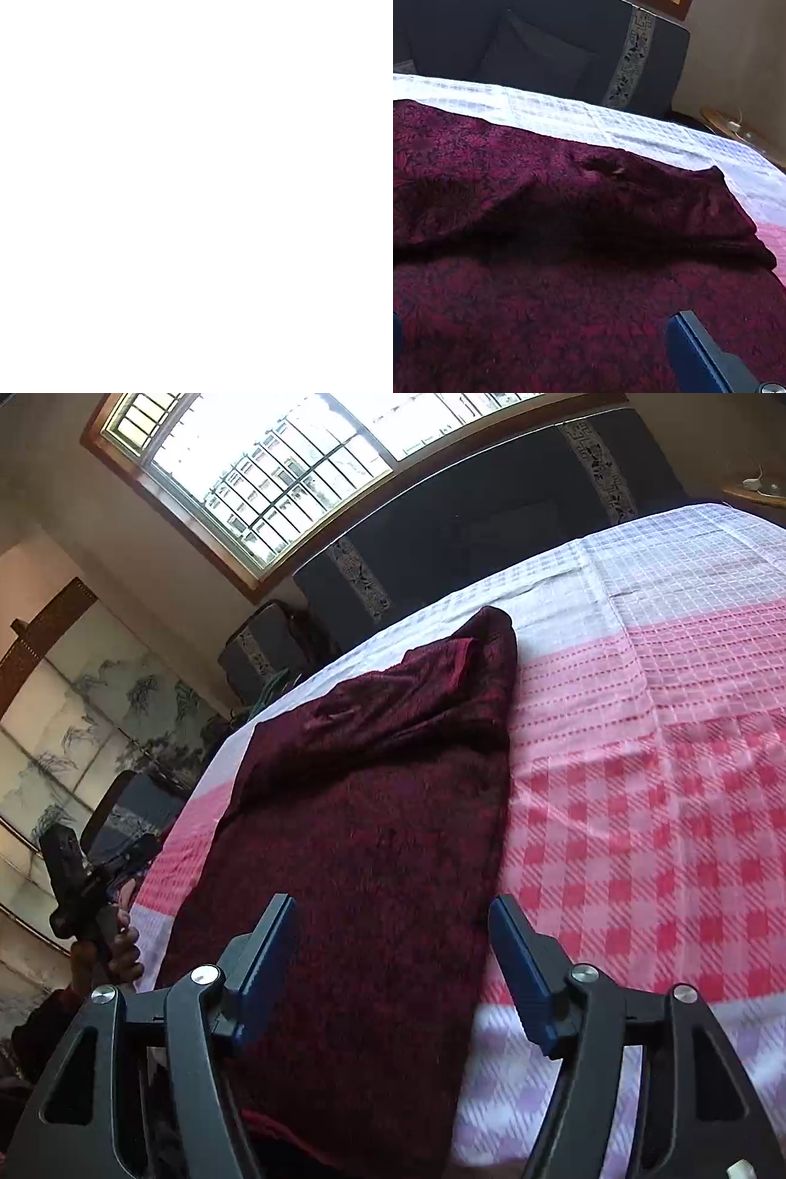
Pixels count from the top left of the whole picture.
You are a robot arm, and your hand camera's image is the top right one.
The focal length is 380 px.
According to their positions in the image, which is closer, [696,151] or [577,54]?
[696,151]

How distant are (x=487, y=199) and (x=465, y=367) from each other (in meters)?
0.13

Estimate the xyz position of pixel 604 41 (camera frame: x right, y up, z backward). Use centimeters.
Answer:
(7.2, 59.2, -137.6)

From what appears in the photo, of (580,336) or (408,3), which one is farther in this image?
(408,3)

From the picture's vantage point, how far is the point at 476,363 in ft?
0.60

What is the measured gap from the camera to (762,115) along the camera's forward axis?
6.488ft

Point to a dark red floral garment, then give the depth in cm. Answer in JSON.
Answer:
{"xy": [550, 285], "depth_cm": 25.6}

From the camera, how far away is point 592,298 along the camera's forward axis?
0.864ft

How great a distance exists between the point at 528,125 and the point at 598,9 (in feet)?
3.31

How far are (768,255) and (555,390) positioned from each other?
0.32 metres

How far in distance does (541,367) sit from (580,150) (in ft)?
0.80

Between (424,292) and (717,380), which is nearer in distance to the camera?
(717,380)

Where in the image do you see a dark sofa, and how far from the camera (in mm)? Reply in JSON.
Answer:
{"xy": [470, 21], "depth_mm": 1152}

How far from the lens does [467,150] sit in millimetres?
304

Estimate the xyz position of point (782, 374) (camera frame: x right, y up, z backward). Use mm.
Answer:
(169, -145, -265)

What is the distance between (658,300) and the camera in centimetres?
29.2

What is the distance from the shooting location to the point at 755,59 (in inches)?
74.85

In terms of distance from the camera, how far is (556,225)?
11.64 inches

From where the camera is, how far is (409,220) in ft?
0.78
